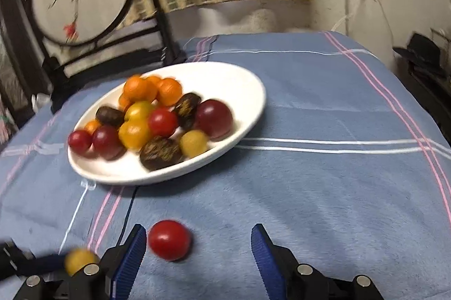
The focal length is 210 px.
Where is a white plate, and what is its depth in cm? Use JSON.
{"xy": [231, 84], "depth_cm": 27.3}
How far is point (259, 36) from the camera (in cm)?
46.9
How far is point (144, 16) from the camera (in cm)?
75.8
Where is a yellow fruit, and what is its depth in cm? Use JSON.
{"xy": [77, 259], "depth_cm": 12.1}
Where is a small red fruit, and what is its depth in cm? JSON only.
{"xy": [162, 122], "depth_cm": 20.1}
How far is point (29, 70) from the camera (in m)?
1.055
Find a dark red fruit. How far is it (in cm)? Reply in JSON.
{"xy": [214, 117], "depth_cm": 19.7}
